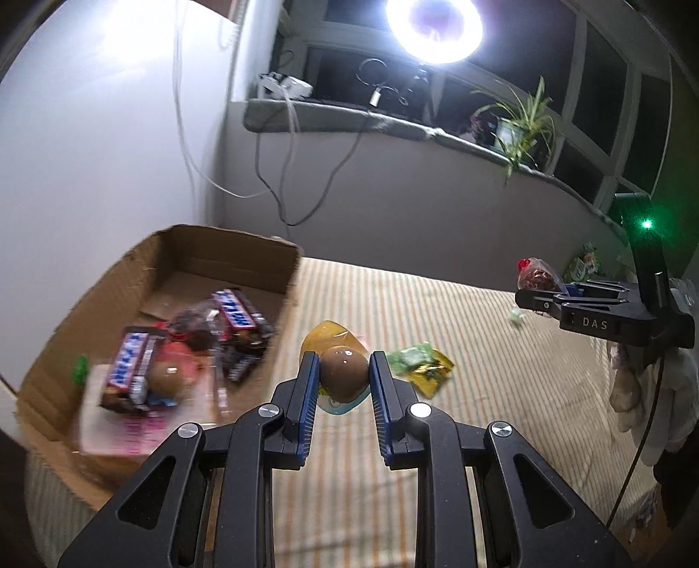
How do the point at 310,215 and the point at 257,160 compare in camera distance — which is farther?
the point at 310,215

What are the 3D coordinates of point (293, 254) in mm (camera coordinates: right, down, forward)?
(-50, -35, 256)

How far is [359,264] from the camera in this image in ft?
2.450

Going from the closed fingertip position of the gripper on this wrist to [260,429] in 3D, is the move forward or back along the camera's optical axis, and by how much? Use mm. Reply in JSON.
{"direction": "back", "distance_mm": 62}

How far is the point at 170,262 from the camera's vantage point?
26.5 centimetres

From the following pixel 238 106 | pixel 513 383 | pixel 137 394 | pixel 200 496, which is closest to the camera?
pixel 200 496

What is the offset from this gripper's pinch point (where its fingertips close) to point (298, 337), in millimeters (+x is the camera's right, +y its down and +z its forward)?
(-43, 10, 120)

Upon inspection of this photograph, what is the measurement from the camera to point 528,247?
2.358 feet

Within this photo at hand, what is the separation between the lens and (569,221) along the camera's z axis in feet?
2.133

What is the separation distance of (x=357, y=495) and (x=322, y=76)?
153.8cm

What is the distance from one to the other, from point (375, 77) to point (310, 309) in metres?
1.476

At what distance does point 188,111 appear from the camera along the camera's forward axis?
0.331 meters

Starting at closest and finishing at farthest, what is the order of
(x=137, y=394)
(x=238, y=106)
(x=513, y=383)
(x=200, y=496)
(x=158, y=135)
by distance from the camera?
(x=200, y=496) < (x=137, y=394) < (x=513, y=383) < (x=158, y=135) < (x=238, y=106)

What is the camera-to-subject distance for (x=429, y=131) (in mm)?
523

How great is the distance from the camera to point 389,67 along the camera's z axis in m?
1.077

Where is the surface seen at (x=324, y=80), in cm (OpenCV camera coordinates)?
(-10.3, -108.2, 107.0)

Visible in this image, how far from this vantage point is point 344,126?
1.692 feet

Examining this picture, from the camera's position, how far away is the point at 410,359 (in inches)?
9.65

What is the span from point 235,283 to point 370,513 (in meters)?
0.259

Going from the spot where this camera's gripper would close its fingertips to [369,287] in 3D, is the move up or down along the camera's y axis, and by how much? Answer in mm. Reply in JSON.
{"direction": "up", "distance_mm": 39}

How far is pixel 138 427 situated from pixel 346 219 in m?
0.624

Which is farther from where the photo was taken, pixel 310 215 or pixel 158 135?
pixel 310 215

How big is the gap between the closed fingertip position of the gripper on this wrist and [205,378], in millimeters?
98

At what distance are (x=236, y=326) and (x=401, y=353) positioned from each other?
15.6 cm

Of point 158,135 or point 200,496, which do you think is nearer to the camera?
point 200,496

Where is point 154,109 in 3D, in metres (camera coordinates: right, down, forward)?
(-0.267, -0.254, 0.241)

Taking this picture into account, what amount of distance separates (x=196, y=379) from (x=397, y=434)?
0.138 m
